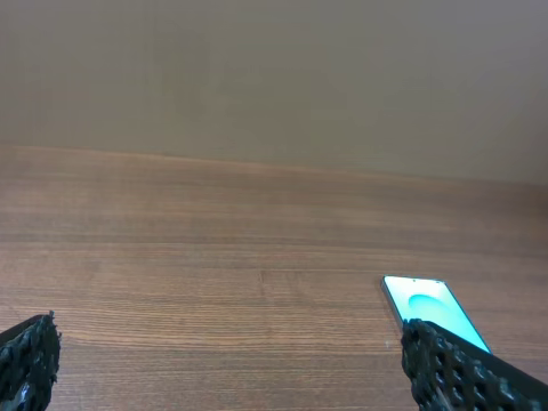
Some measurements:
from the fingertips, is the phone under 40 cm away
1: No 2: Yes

2

